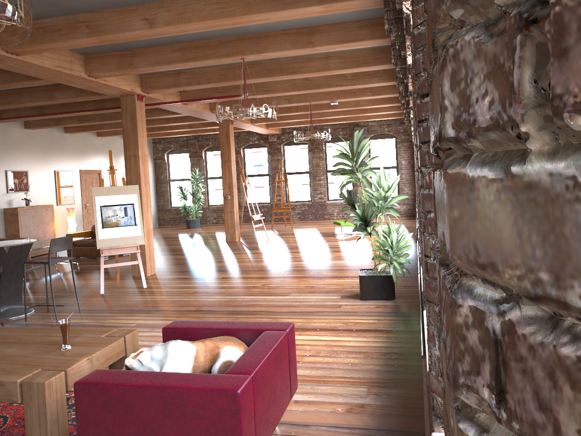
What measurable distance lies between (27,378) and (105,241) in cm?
506

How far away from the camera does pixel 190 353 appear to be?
2.87m

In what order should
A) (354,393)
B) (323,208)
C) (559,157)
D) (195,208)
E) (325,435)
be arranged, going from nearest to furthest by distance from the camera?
1. (559,157)
2. (325,435)
3. (354,393)
4. (323,208)
5. (195,208)

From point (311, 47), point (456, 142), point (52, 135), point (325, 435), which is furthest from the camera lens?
point (52, 135)

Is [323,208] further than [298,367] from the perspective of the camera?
Yes

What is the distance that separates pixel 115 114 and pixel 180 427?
1058cm

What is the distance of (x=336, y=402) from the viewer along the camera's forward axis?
3399 mm

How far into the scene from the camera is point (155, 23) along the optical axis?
16.7 ft

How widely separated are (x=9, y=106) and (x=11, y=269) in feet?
13.5

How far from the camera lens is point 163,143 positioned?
1842cm

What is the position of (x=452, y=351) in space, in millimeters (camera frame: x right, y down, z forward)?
(99, 96, 308)

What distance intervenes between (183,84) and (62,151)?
282 inches

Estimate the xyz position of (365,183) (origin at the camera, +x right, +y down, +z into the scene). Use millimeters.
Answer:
(880, -138, 5925)

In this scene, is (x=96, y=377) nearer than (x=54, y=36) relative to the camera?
Yes

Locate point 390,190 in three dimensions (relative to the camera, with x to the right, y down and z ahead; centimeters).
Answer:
(117, -5, 590)

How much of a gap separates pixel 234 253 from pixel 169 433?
8430 mm

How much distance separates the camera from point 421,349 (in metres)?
3.32

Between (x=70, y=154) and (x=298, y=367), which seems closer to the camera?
(x=298, y=367)

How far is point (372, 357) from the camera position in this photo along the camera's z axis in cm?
419

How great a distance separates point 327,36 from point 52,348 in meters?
4.60

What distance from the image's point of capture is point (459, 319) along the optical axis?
29cm

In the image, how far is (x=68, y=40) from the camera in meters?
5.35

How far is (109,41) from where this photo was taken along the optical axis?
5.44m
